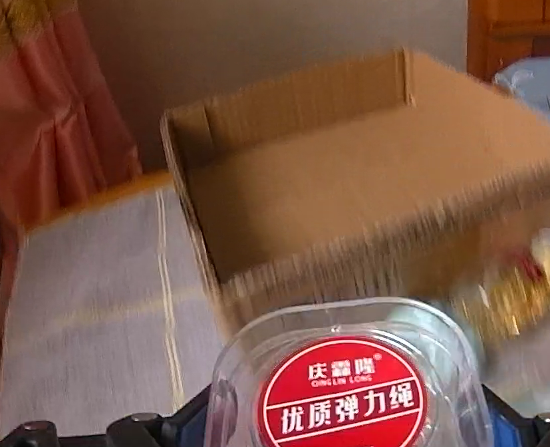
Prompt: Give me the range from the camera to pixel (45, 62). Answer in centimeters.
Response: The estimated depth of pixel (45, 62) from the camera is 58.1 cm.

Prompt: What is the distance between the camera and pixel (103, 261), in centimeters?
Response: From the viewpoint of this photo, pixel (103, 261) is 38.7 cm away.

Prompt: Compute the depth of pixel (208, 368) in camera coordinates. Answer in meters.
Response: Pixel (208, 368) has a depth from the camera of 0.291 m.

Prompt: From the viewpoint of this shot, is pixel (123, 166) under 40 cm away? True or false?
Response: False.

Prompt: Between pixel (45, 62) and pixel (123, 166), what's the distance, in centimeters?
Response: The direct distance between pixel (45, 62) and pixel (123, 166) works out to 25.8 cm.

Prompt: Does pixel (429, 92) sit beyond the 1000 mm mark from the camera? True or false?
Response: False.

